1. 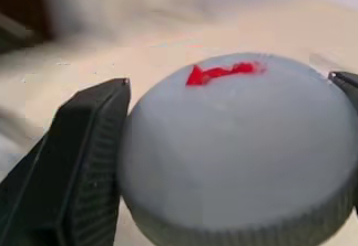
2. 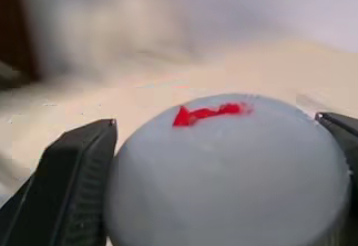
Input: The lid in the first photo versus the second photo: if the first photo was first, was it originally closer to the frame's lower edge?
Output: no
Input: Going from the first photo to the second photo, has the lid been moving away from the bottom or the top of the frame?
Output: the top
